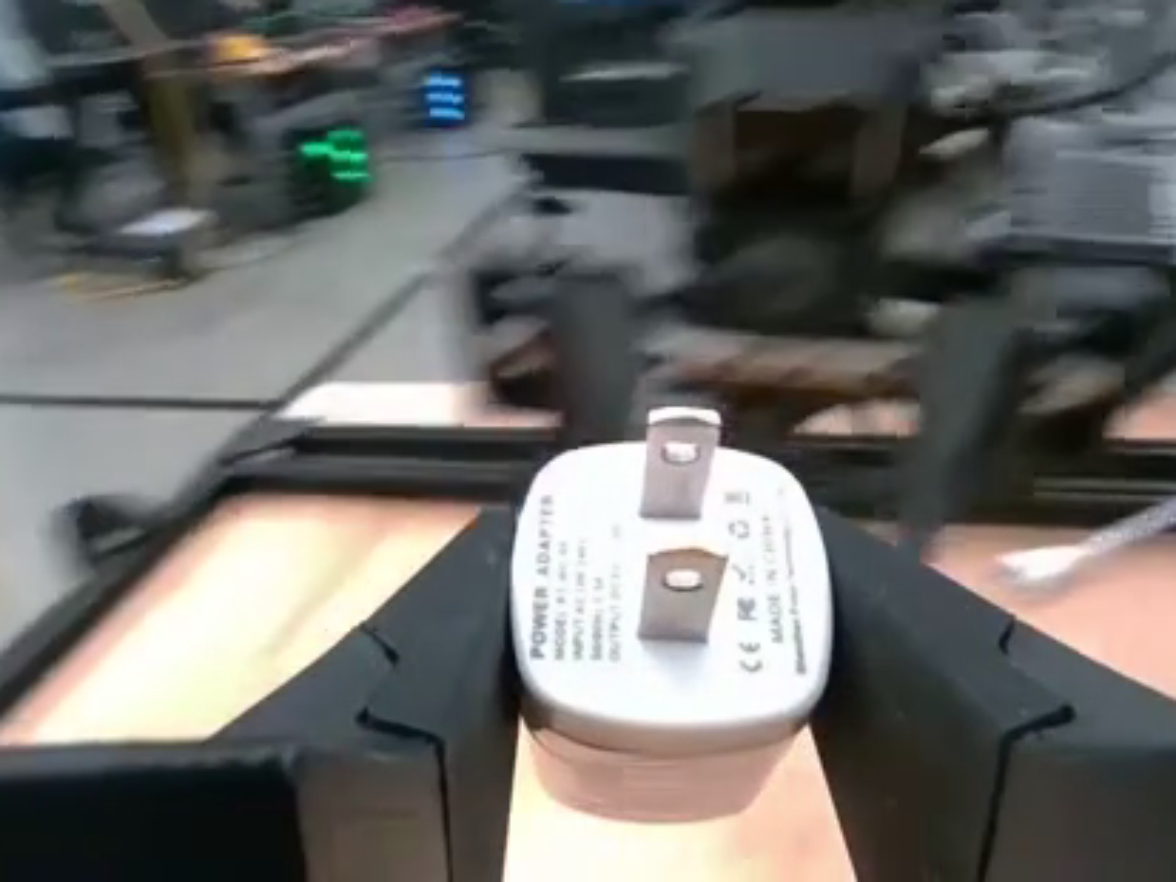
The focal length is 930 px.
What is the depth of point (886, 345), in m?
0.25
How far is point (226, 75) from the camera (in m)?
4.66
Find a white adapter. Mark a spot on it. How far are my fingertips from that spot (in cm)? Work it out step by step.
Where the fingertips would meet: pixel (648, 541), depth ≈ 11.0 cm
White adapter: pixel (673, 593), depth ≈ 8.2 cm
Forward = object depth − fingertip depth = 8.2 − 11.0 = -2.8 cm
Right of the fingertips ≈ 0.0 cm
Down from the fingertips ≈ 0.0 cm
Total distance = √(forward² + right² + down²) = √((-2.8)² + 0.0² + 0.0²) = 2.8 cm
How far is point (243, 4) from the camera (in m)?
4.95
